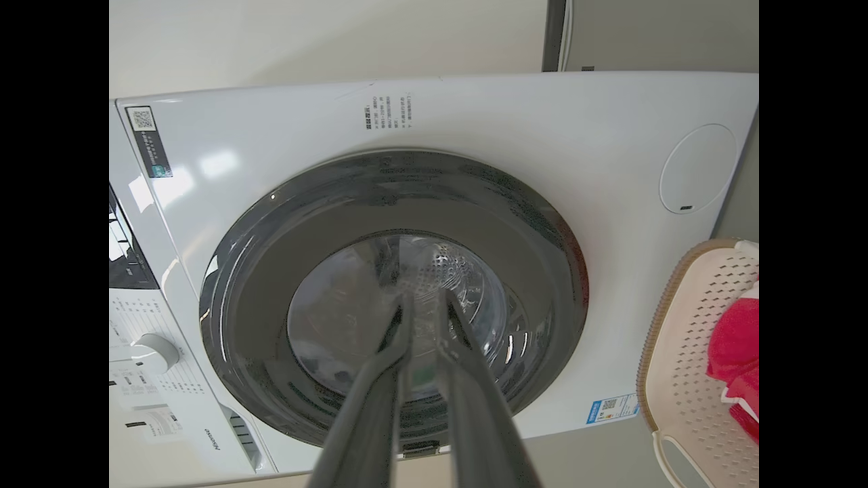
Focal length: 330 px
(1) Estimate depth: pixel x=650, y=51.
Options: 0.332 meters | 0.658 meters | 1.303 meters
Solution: 0.658 meters
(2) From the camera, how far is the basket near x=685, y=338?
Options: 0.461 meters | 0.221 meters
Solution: 0.461 meters
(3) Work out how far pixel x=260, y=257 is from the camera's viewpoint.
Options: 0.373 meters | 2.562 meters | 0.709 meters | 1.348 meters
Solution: 0.373 meters
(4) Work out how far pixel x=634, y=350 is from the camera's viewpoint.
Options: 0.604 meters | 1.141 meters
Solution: 0.604 meters
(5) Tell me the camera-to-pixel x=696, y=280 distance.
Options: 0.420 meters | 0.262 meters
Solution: 0.420 meters
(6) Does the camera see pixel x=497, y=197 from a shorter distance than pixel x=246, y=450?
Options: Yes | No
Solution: Yes
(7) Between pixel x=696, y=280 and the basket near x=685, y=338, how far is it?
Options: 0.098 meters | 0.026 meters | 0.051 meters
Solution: 0.098 meters
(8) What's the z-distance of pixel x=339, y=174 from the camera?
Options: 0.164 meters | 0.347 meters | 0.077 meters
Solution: 0.347 meters
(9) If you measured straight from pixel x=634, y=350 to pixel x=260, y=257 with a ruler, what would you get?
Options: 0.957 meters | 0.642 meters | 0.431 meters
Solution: 0.642 meters
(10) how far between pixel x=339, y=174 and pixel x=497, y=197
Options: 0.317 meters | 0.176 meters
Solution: 0.176 meters
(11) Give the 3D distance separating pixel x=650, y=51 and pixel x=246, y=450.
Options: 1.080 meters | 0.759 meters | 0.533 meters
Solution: 1.080 meters
